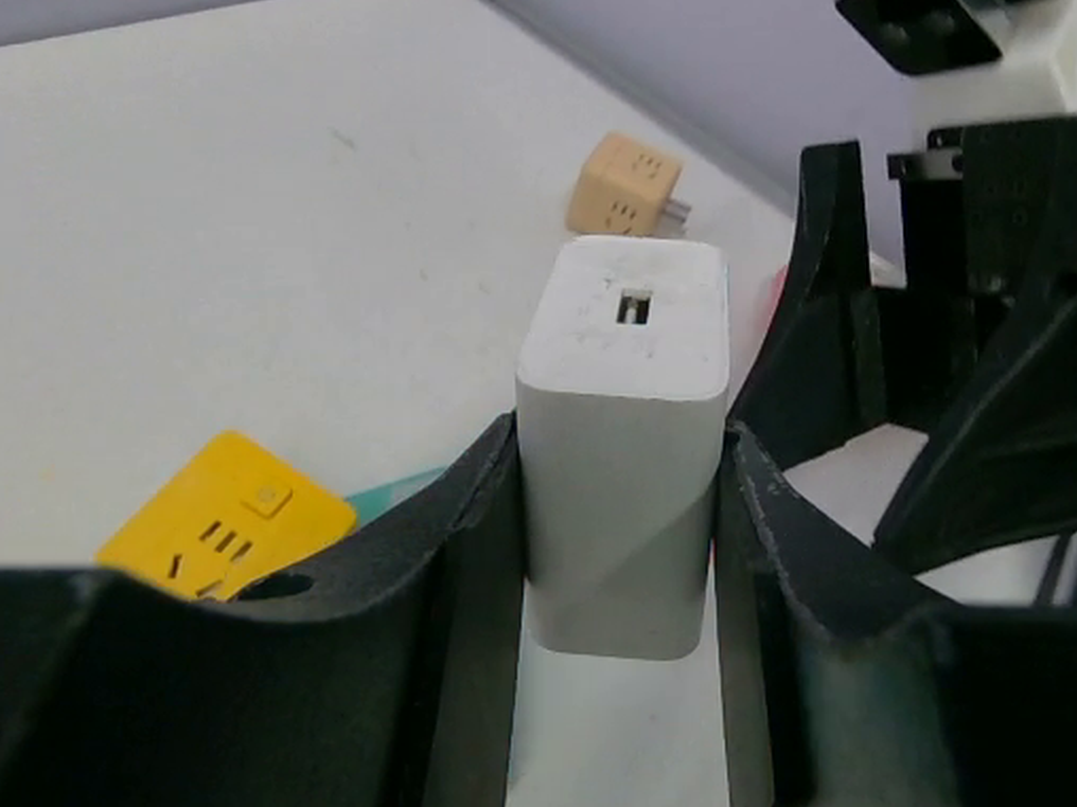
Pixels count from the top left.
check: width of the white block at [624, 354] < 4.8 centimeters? yes
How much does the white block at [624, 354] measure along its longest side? around 7.3 centimeters
